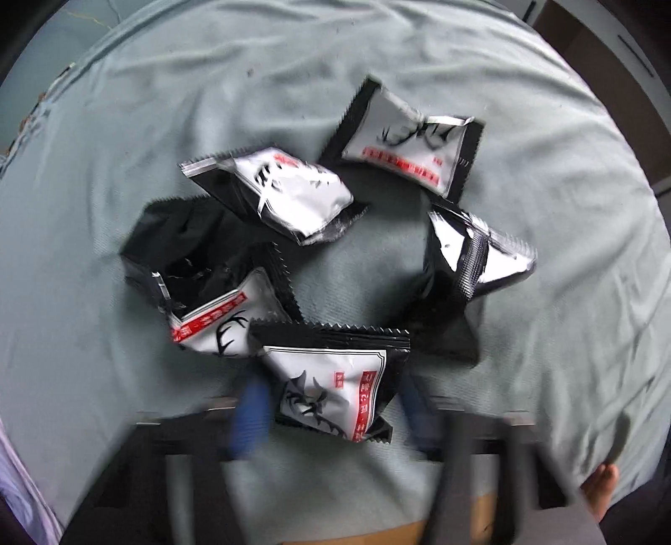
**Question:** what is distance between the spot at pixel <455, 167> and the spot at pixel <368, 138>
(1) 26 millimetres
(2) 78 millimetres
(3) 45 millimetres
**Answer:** 3

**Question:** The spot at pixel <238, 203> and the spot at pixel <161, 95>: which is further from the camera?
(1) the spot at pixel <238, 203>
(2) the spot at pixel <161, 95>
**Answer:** 2

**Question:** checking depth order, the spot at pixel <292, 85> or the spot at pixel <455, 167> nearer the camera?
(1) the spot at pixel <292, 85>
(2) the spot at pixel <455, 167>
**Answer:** 2

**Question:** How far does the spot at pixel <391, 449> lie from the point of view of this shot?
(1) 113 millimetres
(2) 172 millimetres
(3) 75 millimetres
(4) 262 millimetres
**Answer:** 1

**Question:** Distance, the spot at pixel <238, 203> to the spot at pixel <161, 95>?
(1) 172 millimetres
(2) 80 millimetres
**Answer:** 1

